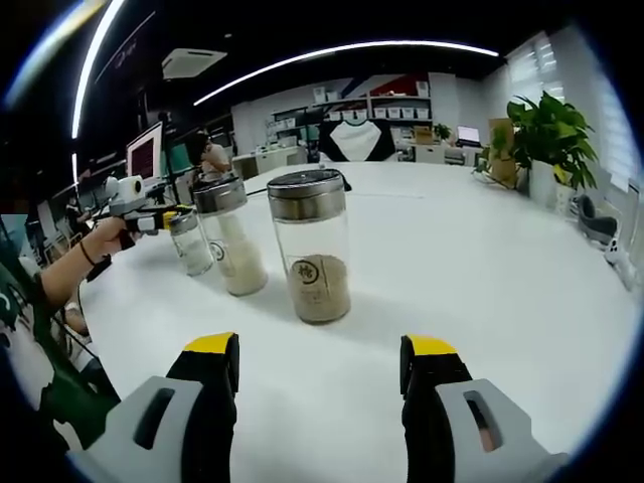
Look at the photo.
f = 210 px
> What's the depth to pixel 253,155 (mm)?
3270
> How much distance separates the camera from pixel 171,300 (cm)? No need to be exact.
22
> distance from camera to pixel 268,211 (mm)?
471
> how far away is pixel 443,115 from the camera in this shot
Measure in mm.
3448
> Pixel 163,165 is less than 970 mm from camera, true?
Nope
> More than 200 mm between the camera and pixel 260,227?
Yep
